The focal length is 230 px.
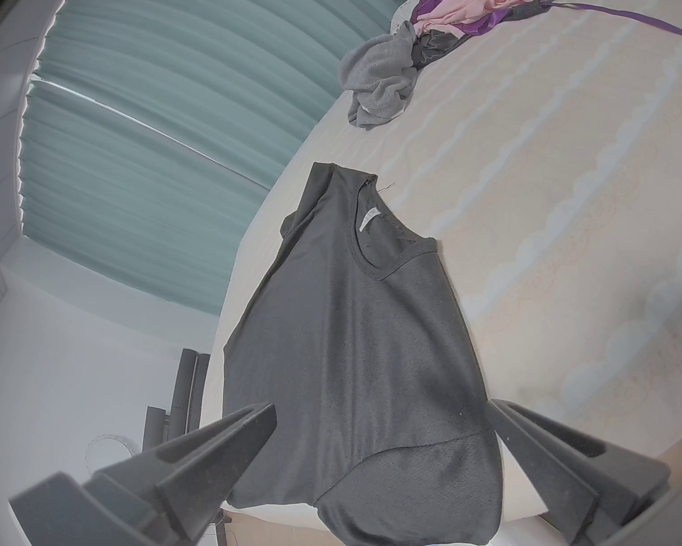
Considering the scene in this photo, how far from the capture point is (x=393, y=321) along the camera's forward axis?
172 mm

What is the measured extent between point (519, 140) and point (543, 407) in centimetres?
19.6

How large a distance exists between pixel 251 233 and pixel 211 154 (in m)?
0.83

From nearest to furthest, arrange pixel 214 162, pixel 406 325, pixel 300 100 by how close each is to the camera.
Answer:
pixel 406 325 → pixel 300 100 → pixel 214 162

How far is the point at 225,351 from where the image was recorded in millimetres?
624

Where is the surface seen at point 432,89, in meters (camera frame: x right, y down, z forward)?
(0.133, -0.295, 0.294)

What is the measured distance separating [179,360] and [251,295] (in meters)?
2.10

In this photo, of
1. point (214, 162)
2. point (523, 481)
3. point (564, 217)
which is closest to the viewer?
point (523, 481)

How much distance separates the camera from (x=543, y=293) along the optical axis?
98 mm

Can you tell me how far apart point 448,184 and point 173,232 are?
2.33 meters

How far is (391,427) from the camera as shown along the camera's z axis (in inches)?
5.22

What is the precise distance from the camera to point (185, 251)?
2.02 metres

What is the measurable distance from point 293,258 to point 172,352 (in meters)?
2.40

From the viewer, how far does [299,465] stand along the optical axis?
0.19m

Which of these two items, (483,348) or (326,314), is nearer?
(483,348)

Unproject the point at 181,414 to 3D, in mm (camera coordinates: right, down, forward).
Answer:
(-1439, 1181, 1613)

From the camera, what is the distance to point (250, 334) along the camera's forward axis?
19.29 inches

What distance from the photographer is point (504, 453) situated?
0.258 ft

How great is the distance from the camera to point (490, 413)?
0.07 meters

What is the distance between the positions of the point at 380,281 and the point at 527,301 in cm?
12.4

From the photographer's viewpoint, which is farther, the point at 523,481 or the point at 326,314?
the point at 326,314

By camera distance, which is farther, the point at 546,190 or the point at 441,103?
the point at 441,103

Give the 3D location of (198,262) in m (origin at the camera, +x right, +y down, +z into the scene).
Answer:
(-1.409, -0.114, 2.131)
